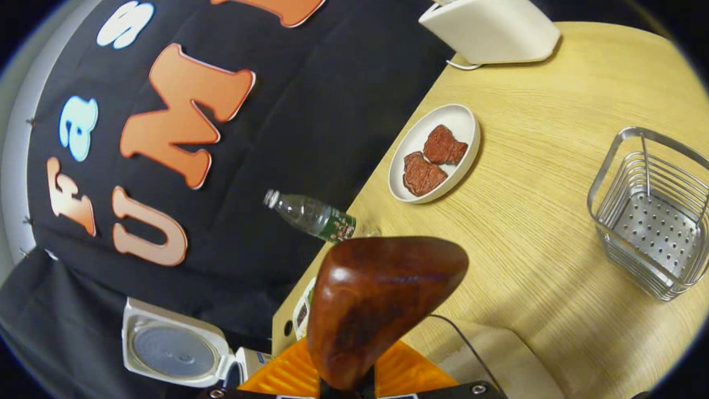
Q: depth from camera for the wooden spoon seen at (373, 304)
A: Relative to the camera, the wooden spoon seen at (373, 304) sits at a depth of 2.2 inches.
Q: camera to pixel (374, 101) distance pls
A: Relative to the camera, pixel (374, 101) sits at a depth of 24.1 inches.
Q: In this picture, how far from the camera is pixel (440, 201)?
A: The distance between the lens and pixel (440, 201) is 15.1 inches.
